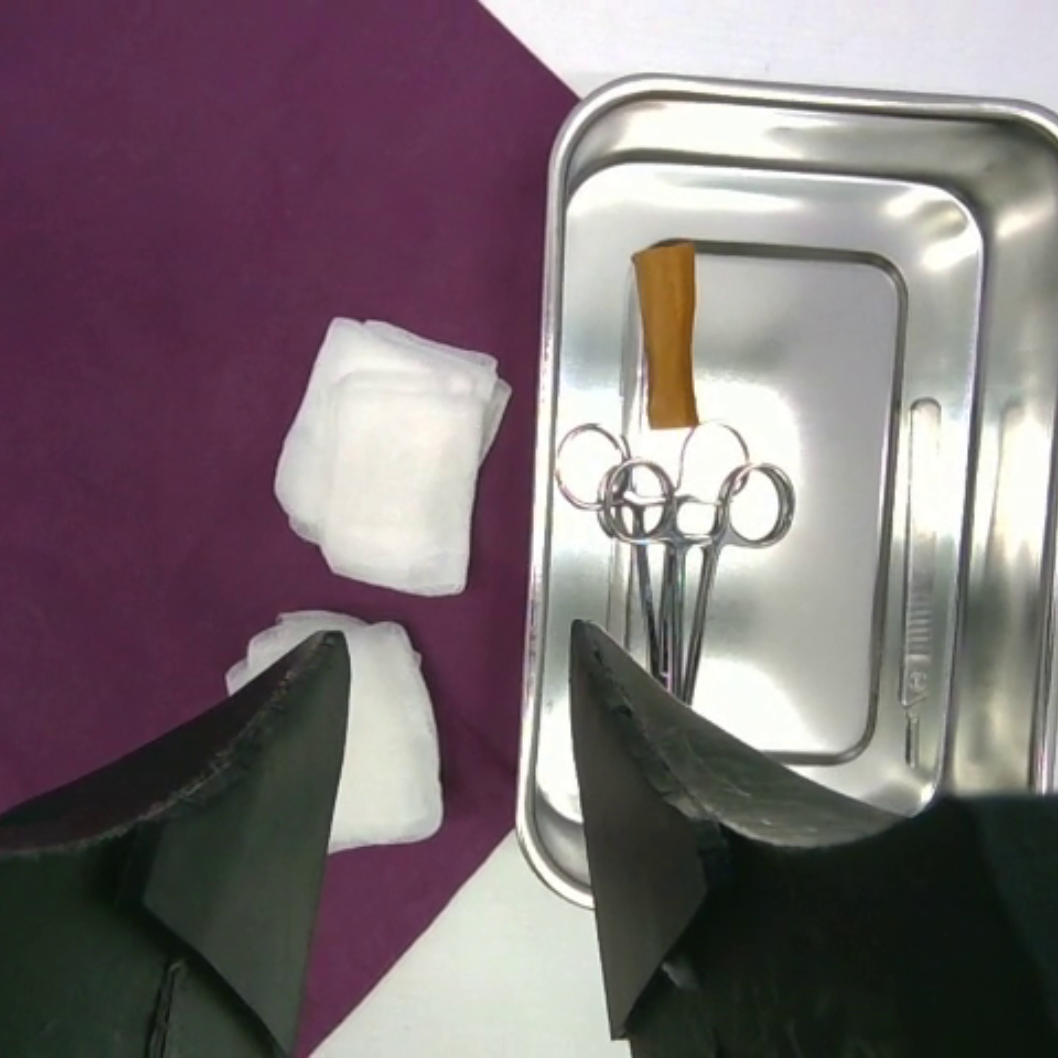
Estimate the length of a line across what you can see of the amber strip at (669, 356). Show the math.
Physical size ≈ 6.0 cm
Edge pixels: (662, 245), (675, 429)
Size in the image = √((675 - 662)² + (429 - 245)²) = 184 px
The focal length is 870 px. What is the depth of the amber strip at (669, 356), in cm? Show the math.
Distance = focal length · physical size / size in the image = 870 · 6.0 / 184 = 28.4 cm
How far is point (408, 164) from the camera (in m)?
0.285
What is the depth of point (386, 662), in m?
0.282
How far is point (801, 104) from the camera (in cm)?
24.3
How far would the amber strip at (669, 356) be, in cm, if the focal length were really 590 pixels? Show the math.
Distance = focal length · physical size / size in the image = 590 · 6.0 / 184 = 19.2 cm
